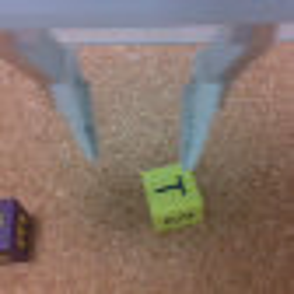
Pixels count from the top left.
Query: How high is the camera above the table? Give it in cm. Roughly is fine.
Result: 27 centimeters
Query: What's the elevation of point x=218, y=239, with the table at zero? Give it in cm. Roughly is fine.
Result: 0 centimeters
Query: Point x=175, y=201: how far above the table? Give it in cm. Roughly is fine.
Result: 3 centimeters
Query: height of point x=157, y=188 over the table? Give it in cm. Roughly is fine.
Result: 3 centimeters
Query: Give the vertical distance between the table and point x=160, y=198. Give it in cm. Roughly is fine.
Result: 3 centimeters
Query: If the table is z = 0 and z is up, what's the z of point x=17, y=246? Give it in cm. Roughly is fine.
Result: 2 centimeters
